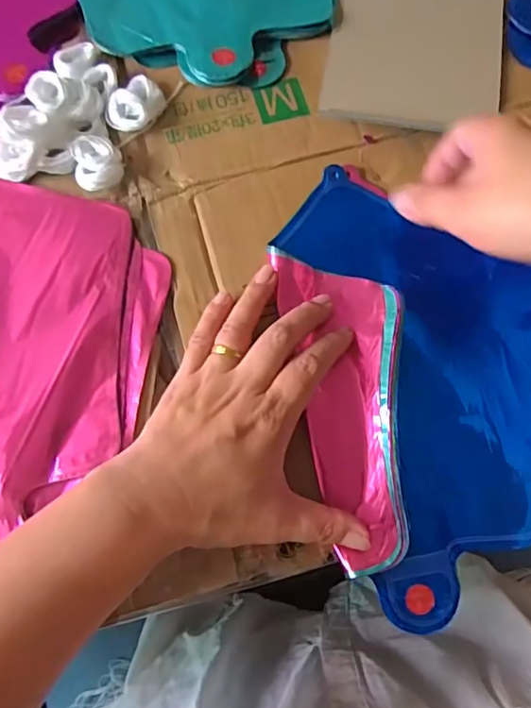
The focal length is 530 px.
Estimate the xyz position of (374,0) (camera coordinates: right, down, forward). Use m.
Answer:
(0.082, -0.261, 0.402)

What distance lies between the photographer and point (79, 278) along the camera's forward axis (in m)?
0.334

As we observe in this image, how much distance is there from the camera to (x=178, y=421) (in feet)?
0.904

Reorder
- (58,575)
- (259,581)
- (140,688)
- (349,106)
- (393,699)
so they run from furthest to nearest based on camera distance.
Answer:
1. (140,688)
2. (349,106)
3. (393,699)
4. (259,581)
5. (58,575)

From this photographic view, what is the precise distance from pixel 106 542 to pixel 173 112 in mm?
284

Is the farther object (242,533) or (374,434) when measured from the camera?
(374,434)

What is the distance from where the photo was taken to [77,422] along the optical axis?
0.305m

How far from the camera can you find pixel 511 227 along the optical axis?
0.784 feet

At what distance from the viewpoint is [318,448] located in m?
0.304

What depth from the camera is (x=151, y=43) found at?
1.263ft

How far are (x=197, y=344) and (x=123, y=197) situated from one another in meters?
0.124

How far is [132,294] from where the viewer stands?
0.335 m

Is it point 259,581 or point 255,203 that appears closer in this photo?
point 259,581

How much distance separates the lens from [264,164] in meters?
0.360

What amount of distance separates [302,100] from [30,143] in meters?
0.178

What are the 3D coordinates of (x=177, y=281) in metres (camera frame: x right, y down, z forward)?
(-0.054, -0.044, 0.339)

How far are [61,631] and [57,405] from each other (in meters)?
0.123

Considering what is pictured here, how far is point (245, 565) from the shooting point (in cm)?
29.7

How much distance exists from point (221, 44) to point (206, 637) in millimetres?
458

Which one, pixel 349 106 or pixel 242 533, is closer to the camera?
pixel 242 533

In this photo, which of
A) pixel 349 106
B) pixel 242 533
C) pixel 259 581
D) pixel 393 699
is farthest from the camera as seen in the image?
pixel 349 106

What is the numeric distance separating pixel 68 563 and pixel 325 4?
40.1 centimetres

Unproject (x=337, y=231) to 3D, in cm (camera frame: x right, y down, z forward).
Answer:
(4.7, -7.7, 34.0)
